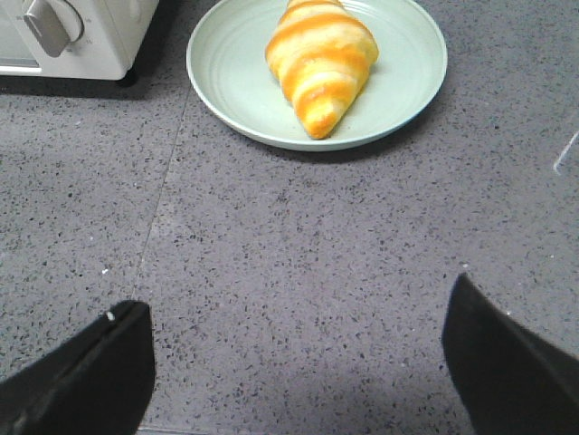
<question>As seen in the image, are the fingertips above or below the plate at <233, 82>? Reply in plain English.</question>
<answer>The fingertips appear below the plate at <233, 82> in the image.</answer>
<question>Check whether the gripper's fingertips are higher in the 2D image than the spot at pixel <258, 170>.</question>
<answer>Nope.</answer>
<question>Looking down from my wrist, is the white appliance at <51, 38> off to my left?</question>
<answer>Yep</answer>
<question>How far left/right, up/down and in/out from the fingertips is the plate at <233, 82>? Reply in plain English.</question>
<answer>1.9 inches to the left, 1.5 inches up and 10.8 inches forward to reach the plate at <233, 82>.</answer>
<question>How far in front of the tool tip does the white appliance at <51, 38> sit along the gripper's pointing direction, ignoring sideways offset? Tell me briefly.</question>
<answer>Something like 8.1 inches.</answer>
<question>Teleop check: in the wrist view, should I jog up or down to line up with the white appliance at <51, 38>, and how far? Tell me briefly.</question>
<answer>Estimate: 2.8 inches up.</answer>
